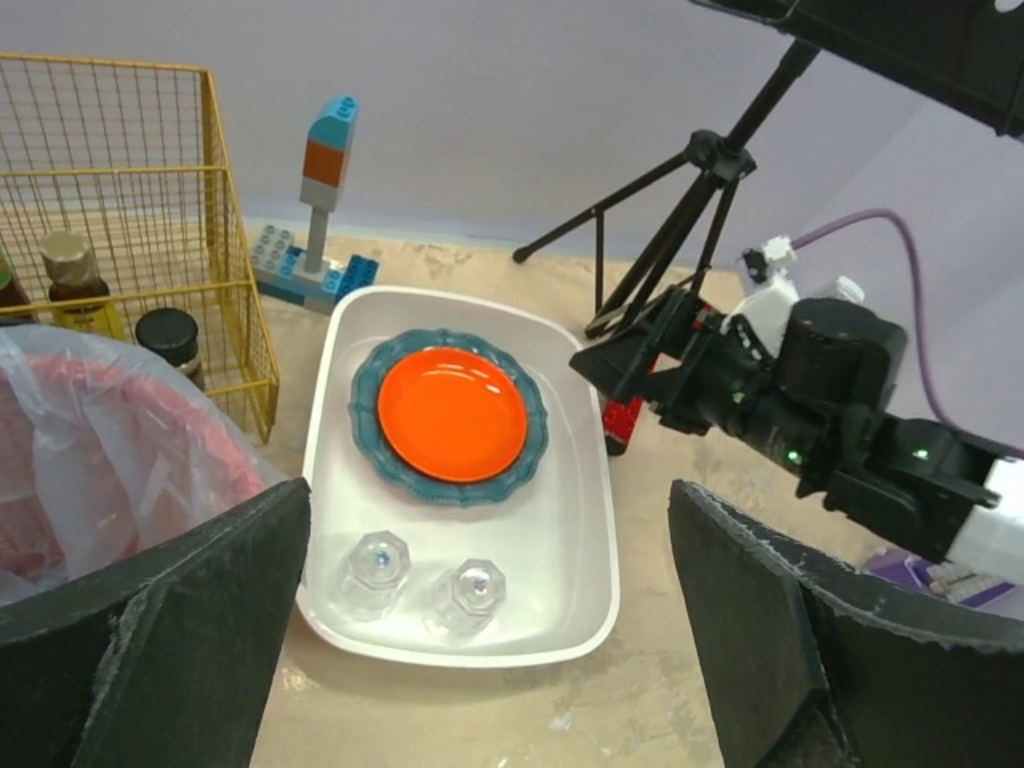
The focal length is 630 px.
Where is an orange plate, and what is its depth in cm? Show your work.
Location: (450, 408)
Endpoints: (399, 362), (505, 468)
Apparent size = √((505 - 399)² + (468 - 362)²) = 150 px
Actual size ≈ 15.1 cm
Distance = focal length × actual size / apparent size = 630 × 15.1 / 150 = 63.4 cm
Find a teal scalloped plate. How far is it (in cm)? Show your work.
Location: (464, 495)
Endpoints: (360, 368), (538, 467)
Apparent size = √((538 - 360)² + (467 - 368)²) = 204 px
Actual size ≈ 20.1 cm
Distance = focal length × actual size / apparent size = 630 × 20.1 / 204 = 62.1 cm
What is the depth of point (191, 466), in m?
0.334
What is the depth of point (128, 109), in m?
0.606
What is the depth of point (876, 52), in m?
0.444
